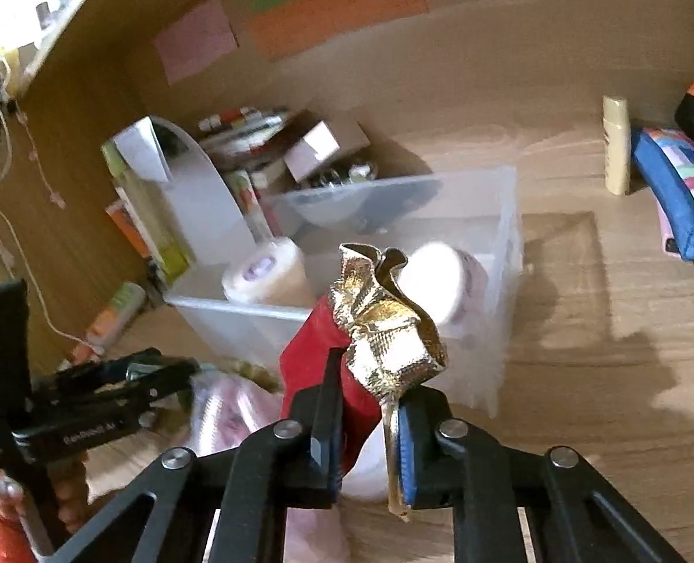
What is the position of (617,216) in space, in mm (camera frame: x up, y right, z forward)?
(60, 254, 265)

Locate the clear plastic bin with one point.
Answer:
[507,234]

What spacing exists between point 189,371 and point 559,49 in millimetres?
433

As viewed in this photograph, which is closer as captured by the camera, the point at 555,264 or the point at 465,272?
the point at 465,272

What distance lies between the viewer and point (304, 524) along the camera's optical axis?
140 millimetres

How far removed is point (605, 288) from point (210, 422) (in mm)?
271

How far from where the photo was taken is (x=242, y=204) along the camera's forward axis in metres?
0.399

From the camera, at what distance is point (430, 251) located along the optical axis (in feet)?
0.730

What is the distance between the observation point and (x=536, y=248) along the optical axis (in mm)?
278

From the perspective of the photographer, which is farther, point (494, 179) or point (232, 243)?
point (232, 243)

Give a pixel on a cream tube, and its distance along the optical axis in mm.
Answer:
(618, 144), 250 mm

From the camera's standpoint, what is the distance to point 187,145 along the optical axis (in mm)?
341

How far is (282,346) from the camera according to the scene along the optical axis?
0.775ft

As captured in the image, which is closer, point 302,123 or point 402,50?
point 402,50

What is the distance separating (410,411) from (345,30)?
39.3cm

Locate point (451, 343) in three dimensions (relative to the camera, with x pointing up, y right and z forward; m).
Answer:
(-0.027, 0.046, 0.152)

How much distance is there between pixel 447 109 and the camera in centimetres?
35.0

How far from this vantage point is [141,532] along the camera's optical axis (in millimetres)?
51

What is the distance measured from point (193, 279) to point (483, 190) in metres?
0.256
